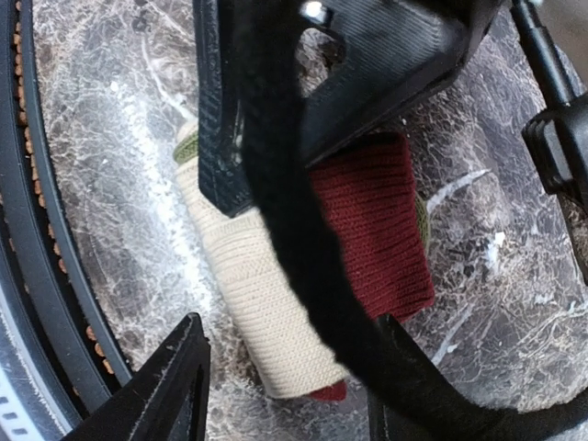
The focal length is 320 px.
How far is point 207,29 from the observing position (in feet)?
0.217

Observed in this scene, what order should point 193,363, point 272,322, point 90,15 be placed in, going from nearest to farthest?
point 193,363, point 272,322, point 90,15

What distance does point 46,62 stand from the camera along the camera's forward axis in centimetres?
11.5

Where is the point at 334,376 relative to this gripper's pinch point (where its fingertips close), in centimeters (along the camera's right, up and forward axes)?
(1.5, -1.9, 1.0)

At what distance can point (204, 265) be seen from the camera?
118 mm

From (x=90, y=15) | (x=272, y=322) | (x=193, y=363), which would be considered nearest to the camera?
(x=193, y=363)

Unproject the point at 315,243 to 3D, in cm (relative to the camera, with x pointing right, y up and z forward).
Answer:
(0.9, -0.7, 9.4)

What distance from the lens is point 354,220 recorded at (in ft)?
0.322

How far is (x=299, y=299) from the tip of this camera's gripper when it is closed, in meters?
0.014

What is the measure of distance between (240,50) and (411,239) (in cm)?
8.0

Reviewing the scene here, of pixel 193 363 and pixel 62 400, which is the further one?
pixel 62 400

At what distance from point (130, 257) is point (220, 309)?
43 millimetres

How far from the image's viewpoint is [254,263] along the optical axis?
0.093 m

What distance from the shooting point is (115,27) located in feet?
0.379

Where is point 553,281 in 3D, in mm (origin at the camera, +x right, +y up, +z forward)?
(142, -32, 123)

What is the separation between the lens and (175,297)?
11.8 cm

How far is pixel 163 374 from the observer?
0.171 ft

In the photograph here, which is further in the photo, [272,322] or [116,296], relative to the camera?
[116,296]

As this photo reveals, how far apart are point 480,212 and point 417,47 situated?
10.6cm

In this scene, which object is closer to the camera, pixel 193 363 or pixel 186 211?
pixel 193 363

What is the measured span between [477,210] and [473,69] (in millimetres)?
68

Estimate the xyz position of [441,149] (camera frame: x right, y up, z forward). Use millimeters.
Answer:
(66, 31, 120)

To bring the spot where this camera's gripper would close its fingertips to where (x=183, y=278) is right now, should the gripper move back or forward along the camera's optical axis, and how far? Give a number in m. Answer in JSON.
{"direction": "forward", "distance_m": 0.037}

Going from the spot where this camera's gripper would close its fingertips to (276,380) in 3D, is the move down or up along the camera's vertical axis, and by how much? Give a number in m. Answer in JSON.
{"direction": "down", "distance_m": 0.022}

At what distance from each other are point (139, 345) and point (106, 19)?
15.4 centimetres

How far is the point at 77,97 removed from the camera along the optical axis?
116 millimetres
